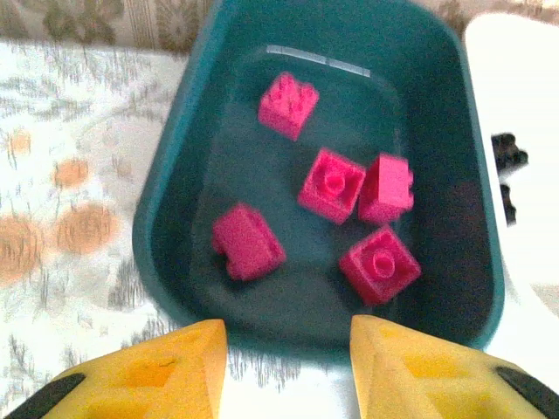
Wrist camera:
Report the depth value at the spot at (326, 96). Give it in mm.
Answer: 266 millimeters
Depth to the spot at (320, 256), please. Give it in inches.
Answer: 8.3 inches
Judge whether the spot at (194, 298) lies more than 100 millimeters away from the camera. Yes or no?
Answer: yes
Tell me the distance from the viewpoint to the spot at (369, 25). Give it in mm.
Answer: 249 millimeters
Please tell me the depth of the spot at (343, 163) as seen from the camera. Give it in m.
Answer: 0.212 meters
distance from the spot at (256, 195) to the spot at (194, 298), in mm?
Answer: 74 millimeters
